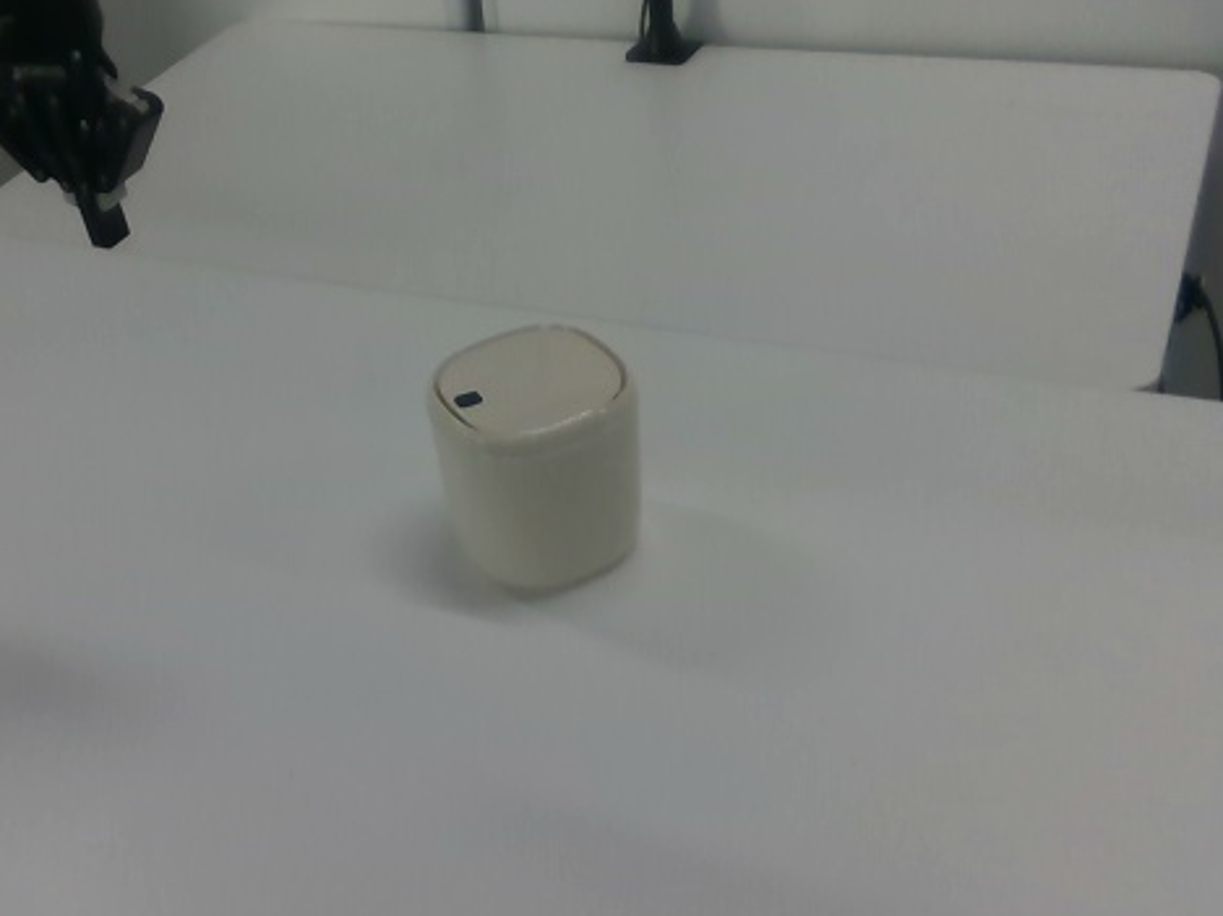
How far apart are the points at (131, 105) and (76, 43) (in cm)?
4.4
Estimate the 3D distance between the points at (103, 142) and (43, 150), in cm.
3.5
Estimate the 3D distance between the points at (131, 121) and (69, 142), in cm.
5.0
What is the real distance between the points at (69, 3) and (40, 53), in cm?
3.1
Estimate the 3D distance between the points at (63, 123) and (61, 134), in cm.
0.8
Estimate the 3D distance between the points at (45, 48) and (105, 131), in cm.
7.5
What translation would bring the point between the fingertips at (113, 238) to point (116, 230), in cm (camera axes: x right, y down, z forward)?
0.5, -0.3, -1.7
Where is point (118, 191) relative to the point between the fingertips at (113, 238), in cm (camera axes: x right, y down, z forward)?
0.7, -2.6, -2.1
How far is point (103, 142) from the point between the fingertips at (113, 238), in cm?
6.5
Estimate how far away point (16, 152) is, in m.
0.934
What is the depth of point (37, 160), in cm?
93.1
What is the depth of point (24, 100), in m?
0.894
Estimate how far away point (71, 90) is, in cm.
88.3
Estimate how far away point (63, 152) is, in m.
0.907
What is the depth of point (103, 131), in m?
0.919
